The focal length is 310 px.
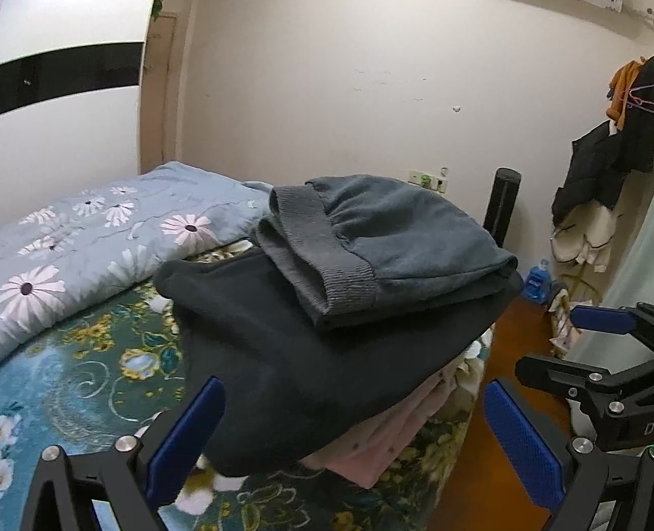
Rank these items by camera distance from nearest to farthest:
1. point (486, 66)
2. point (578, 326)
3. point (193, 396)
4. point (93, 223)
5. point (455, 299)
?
point (193, 396) < point (578, 326) < point (455, 299) < point (93, 223) < point (486, 66)

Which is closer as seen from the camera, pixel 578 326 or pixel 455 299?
pixel 578 326

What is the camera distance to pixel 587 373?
0.103 m

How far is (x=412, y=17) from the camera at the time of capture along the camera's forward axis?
1469 millimetres

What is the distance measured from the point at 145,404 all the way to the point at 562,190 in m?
1.836

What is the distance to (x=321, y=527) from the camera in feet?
0.830

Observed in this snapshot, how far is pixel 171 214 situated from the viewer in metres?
0.799

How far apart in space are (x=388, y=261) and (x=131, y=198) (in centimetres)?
114.2

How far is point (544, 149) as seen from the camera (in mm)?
1370

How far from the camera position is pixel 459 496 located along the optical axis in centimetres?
68.2

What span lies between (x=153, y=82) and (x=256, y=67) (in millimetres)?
1447

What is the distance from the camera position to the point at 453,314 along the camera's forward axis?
0.266 metres

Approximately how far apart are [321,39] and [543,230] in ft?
6.563

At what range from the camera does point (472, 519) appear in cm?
60.5

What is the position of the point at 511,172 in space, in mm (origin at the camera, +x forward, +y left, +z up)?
(1349, -929, 491)

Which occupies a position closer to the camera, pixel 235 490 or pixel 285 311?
pixel 285 311

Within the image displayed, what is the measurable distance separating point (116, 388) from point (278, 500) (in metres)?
0.312

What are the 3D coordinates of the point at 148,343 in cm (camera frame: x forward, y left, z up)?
(48.5, 32.5, -13.5)

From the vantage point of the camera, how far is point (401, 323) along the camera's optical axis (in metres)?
0.240

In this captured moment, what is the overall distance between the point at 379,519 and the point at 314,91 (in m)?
2.396

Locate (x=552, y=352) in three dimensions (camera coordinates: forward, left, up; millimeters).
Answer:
(1098, -1013, -380)

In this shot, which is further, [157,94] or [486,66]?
[157,94]

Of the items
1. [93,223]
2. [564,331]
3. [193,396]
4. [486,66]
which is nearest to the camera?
[193,396]
